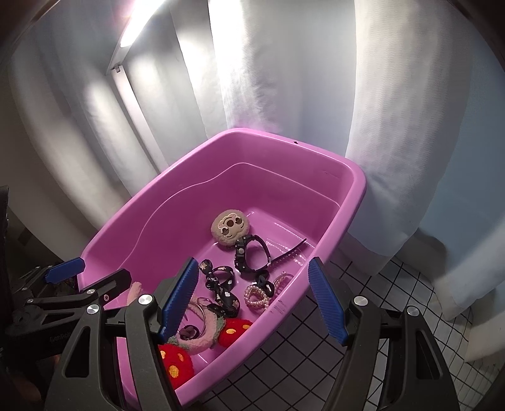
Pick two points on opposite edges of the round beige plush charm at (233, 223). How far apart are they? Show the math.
Real span ≈ 7.4 cm
Opposite edges: (214, 239), (244, 215)
Apparent span = √((244 - 214)² + (239 - 215)²) = 38 px
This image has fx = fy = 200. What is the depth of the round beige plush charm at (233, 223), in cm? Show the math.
Depth = focal length · real span / apparent span = 200 · 7.4 / 38 = 38.9 cm
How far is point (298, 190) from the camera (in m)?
0.301
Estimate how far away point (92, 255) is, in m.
0.209
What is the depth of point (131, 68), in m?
0.265
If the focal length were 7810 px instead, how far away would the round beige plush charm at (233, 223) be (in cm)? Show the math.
Depth = focal length · real span / apparent span = 7810 · 7.4 / 38 = 1520.9 cm
